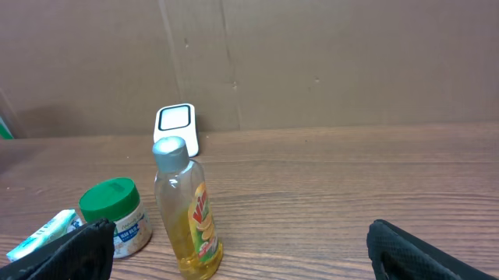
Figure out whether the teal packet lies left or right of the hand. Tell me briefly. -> Pretty sure it's left.
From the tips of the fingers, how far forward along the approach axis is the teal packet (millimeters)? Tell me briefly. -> About 158mm along the axis.
